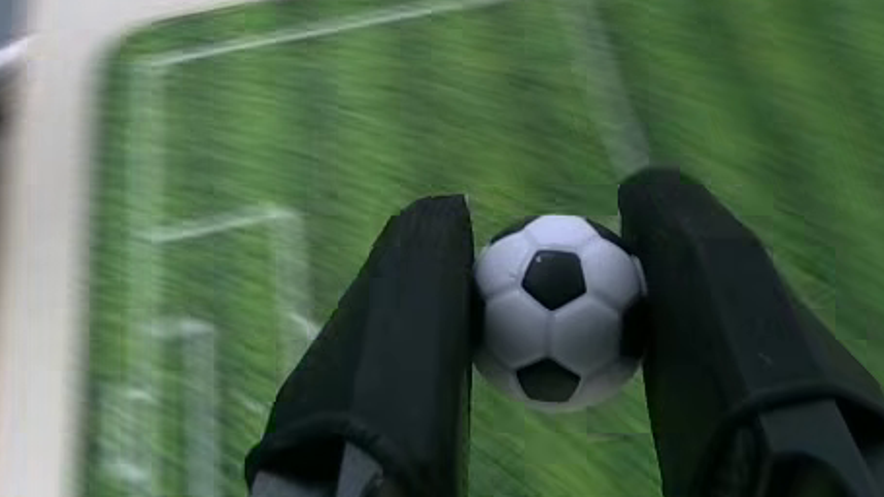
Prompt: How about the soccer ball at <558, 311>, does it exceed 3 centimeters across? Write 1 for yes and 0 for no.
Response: 0

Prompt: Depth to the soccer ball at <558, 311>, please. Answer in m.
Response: Approximately 0.082 meters.

